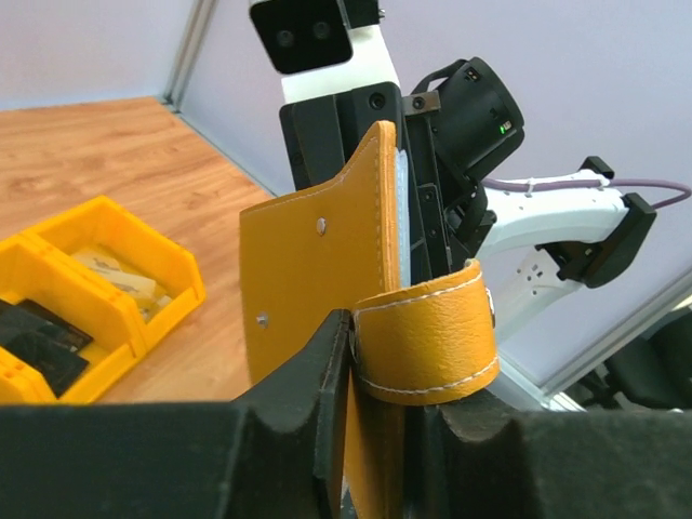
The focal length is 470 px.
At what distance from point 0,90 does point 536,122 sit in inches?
33.17

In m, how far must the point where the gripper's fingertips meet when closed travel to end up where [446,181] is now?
0.19

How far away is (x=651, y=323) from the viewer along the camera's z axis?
2.609 ft

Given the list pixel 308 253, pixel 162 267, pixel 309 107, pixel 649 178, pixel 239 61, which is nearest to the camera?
pixel 308 253

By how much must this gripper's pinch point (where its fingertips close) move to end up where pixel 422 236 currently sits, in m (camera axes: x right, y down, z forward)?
(0.025, -0.031, 0.075)

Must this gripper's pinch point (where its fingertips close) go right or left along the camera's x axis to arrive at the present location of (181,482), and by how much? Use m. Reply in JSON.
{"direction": "left", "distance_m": 0.023}

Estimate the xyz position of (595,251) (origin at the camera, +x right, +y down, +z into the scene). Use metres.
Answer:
(0.267, -0.009, 0.478)

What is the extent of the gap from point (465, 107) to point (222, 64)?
839mm

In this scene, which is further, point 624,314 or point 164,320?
point 624,314

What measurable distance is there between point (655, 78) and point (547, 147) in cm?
18.3

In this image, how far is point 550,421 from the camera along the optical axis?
0.03m

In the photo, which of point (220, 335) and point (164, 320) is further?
point (220, 335)

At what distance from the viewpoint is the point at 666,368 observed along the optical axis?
2.28m

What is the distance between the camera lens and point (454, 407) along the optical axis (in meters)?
0.08

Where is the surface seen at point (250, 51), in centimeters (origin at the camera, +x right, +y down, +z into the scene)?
(-19.0, -41.7, 95.5)

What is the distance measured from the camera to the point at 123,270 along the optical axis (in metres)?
0.64

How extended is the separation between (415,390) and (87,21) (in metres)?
0.91

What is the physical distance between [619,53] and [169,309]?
0.74 m

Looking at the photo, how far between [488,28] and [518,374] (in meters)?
0.66

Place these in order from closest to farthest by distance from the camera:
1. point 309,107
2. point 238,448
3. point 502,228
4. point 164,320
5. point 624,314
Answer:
1. point 238,448
2. point 309,107
3. point 502,228
4. point 164,320
5. point 624,314

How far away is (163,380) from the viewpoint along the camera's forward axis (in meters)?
0.57

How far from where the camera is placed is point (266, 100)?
0.98 m

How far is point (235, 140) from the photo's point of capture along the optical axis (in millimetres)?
1051

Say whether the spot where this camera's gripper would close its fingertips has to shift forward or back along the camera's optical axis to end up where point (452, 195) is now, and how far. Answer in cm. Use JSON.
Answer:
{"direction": "forward", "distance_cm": 17.7}

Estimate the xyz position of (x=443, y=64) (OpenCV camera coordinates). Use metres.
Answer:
(0.171, -0.339, 0.802)

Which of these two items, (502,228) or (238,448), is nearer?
(238,448)

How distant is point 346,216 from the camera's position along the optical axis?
13.3 centimetres
